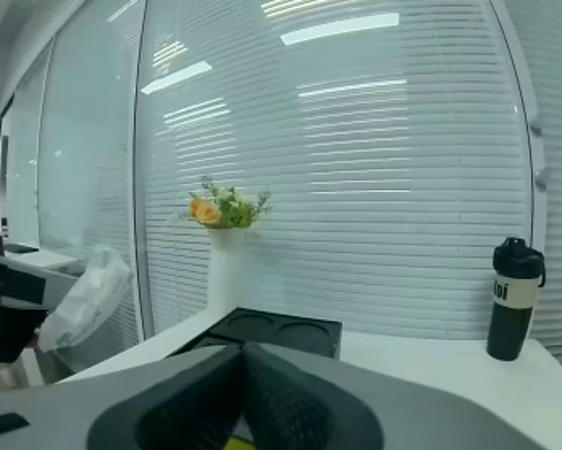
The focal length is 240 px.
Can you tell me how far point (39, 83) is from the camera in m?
1.117

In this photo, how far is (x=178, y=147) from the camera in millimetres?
679

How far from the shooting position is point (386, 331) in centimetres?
50.6

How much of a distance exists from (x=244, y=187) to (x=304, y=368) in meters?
0.564

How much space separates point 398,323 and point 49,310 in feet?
1.914

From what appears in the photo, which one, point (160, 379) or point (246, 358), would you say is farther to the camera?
point (246, 358)

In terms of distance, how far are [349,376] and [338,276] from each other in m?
0.488

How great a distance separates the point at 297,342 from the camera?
13.20 inches

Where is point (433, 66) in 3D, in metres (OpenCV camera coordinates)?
(0.340, -0.338, 0.439)

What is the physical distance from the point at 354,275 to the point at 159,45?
97.6 cm

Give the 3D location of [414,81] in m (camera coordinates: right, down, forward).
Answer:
(0.294, -0.306, 0.458)

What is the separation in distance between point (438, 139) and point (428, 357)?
0.424 meters

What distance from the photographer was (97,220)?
85.0 centimetres

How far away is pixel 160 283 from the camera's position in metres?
0.746

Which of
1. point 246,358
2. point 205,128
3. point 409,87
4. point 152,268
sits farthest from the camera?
point 152,268

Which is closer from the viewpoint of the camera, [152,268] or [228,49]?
[228,49]

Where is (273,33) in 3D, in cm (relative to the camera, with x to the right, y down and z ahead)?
(-0.7, -51.1, 55.1)

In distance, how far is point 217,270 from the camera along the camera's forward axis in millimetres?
488

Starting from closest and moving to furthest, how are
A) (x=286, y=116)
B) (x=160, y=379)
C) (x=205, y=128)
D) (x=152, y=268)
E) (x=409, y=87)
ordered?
(x=160, y=379), (x=409, y=87), (x=286, y=116), (x=205, y=128), (x=152, y=268)

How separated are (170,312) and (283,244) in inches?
18.63

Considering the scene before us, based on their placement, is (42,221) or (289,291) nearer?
(289,291)

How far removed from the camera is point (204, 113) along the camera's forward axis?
64.0cm

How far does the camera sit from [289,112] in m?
0.558
